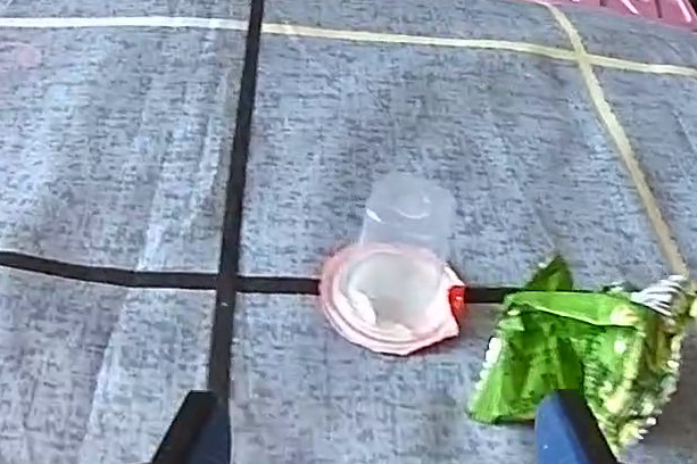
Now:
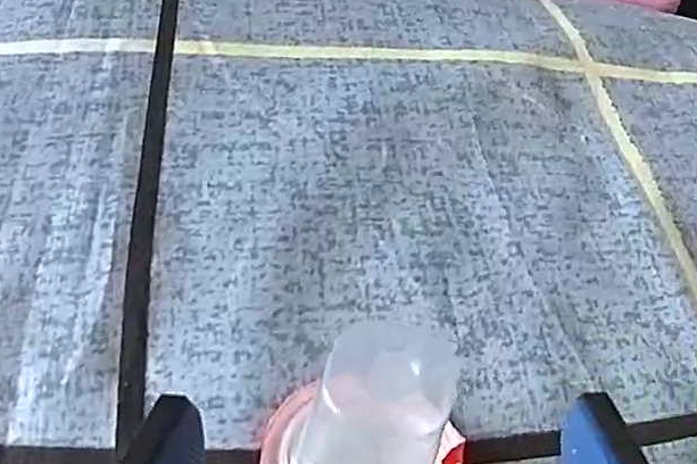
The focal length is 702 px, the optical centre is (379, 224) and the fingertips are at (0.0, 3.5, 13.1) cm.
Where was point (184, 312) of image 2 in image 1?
[270, 195]
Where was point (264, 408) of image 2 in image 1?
[324, 255]
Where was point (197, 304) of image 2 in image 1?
[279, 190]
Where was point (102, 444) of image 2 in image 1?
[208, 271]
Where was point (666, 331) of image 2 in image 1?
[624, 235]
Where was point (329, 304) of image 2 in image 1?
[373, 196]
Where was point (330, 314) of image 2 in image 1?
[373, 202]
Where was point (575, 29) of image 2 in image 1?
[574, 28]
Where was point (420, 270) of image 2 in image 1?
[440, 180]
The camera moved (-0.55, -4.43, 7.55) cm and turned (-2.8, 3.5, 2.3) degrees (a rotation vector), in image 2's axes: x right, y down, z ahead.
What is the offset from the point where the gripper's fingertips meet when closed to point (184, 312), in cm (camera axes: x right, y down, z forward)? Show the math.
Match in image 1: (270, 195)
Lens distortion: small
Corrected for the turn = (270, 195) rotated by (2.8, -3.5, -2.3) degrees = (223, 165)
Disparity in y = 165 - 312 = -147 px
Pixels from centre = 165 - 224 = -59 px
Depth = (focal length · move down - pixels from centre · move ahead) / disparity = (702 · (-4.43) - (-59) · 7.55) / (-147) = (-3109.86 - (-445.45)) / (-147) = -2664.41 / (-147) = 18.1 cm
Right of the camera ≈ -5.2 cm
Down from the camera ≈ 2.3 cm
Offset = (right, down, depth) - fingertips = (-5.2, 2.3, 18.1) - (0.0, 3.5, 13.1) = (-5.2, -1.2, 5.0) cm
Is that point where the fingertips would close? no
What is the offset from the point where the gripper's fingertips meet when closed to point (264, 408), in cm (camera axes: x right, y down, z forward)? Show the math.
Match in image 1: (324, 255)
Lens distortion: small
Corrected for the turn = (324, 255) rotated by (2.8, -3.5, -2.3) degrees = (281, 224)
Disparity in y = 224 - 408 = -184 px
Pixels from centre = 224 - 224 = 0 px
Depth = (focal length · move down - pixels from centre · move ahead) / disparity = (702 · (-4.43) - 0 · 7.55) / (-184) = (-3109.86 - 0) / (-184) = -3109.86 / (-184) = 16.9 cm
Right of the camera ≈ -2.9 cm
Down from the camera ≈ 4.6 cm
Offset = (right, down, depth) - fingertips = (-2.9, 4.6, 16.9) - (0.0, 3.5, 13.1) = (-2.9, 1.1, 3.8) cm
Is that point where the fingertips would close? no
